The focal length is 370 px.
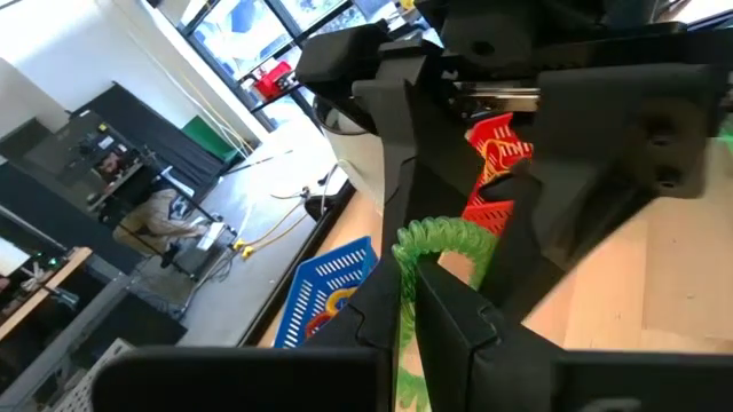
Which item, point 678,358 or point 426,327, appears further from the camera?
point 426,327

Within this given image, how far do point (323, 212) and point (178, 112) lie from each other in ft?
15.731

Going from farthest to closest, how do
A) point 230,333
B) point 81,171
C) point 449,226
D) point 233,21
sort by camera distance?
1. point 233,21
2. point 81,171
3. point 230,333
4. point 449,226

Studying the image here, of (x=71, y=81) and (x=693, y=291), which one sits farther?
(x=71, y=81)

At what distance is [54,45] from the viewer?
152.84 inches

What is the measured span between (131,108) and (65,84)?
62.8cm

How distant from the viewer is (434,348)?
0.079 meters

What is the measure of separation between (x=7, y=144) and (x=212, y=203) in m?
2.074

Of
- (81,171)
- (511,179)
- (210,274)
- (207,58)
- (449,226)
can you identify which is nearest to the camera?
(449,226)

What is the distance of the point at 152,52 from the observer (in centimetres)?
429.3

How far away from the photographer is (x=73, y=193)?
106.06 inches

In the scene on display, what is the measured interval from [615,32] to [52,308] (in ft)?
10.586

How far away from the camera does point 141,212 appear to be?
128.52 inches

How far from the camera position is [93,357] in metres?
2.286

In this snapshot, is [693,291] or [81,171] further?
[81,171]

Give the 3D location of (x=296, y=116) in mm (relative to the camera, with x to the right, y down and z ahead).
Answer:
(-884, -1121, 4439)

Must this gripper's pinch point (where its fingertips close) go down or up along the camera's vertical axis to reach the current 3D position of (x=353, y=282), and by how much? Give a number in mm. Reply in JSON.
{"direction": "down", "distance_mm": 72}

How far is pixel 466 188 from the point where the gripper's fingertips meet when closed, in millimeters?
56

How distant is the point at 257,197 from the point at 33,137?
2612mm

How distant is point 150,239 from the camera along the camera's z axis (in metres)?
3.355

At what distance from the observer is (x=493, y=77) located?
12.6 centimetres

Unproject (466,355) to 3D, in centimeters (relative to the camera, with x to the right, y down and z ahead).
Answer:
(1.6, 2.4, 6.0)

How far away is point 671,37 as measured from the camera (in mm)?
88

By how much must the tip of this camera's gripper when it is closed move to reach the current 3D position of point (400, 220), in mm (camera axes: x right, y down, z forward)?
(0, -15, 15)

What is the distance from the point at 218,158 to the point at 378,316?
5.330 metres

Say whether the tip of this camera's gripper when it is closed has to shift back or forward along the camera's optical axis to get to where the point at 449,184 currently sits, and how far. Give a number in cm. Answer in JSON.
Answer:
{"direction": "forward", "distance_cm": 3.1}

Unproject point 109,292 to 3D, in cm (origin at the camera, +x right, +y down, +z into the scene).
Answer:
(-173.9, 55.3, 245.0)
